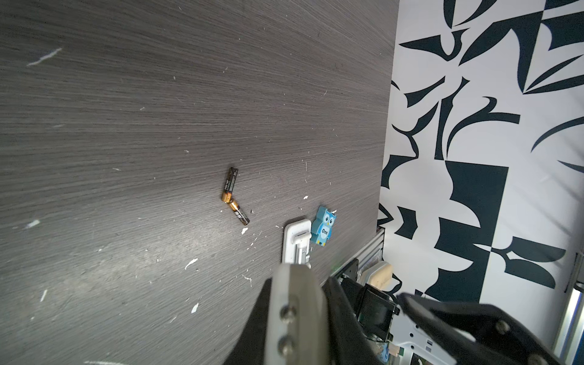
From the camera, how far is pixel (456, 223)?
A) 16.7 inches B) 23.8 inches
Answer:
B)
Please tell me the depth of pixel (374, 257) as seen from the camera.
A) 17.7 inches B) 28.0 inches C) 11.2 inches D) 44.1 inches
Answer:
B)
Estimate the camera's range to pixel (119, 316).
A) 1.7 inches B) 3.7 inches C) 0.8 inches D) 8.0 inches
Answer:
D)
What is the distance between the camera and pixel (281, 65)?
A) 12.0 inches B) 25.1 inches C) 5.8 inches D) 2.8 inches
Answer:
A)
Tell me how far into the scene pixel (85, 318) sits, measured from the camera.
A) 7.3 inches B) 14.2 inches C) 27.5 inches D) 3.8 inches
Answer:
A)
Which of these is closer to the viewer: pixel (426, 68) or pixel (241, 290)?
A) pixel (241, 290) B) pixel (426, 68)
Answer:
A)
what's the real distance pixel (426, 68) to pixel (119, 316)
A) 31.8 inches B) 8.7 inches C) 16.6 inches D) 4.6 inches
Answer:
A)
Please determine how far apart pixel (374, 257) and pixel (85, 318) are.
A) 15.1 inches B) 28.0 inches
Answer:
B)
